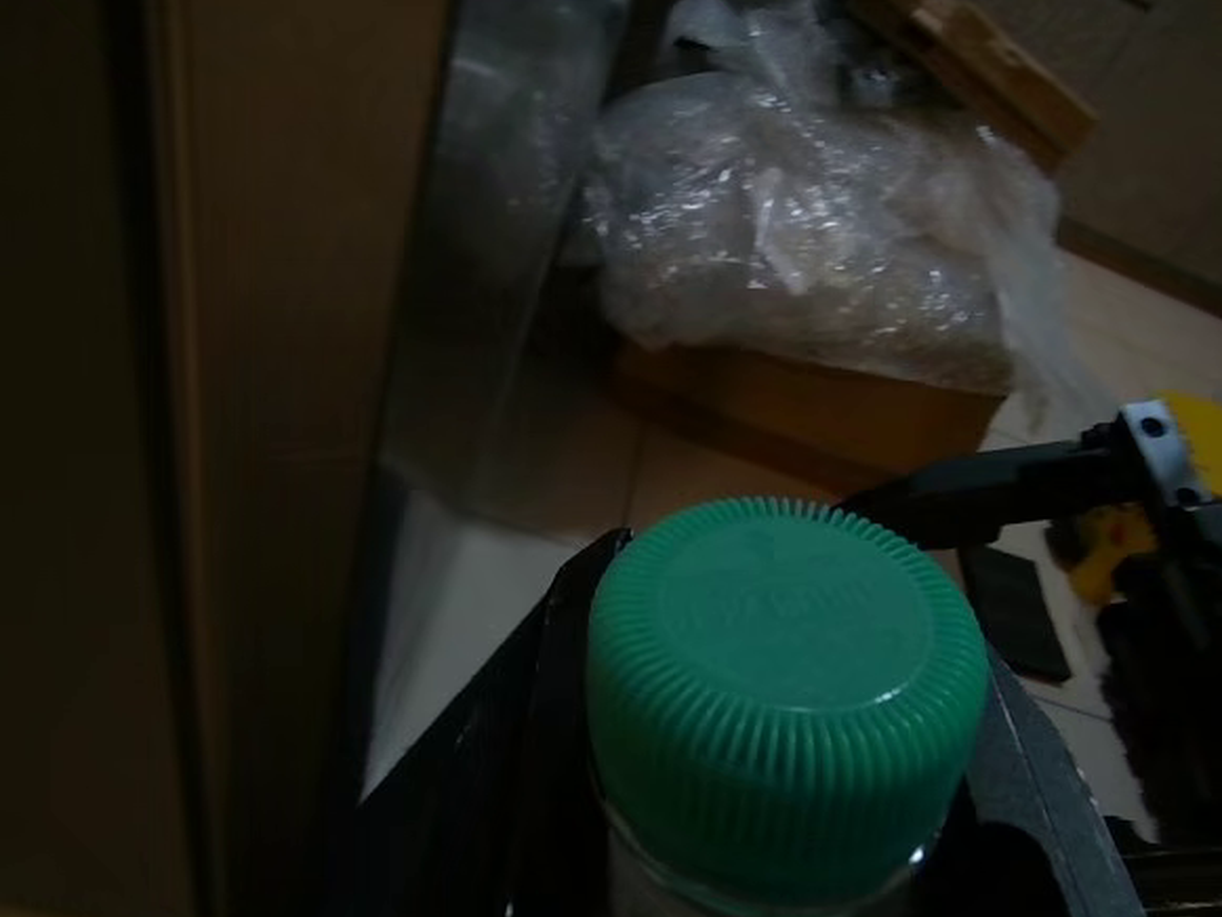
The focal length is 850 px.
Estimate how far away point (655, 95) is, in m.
0.902
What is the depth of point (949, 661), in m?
0.066
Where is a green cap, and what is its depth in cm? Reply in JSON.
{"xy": [787, 678], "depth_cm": 6.3}
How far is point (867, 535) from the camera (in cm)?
7.5
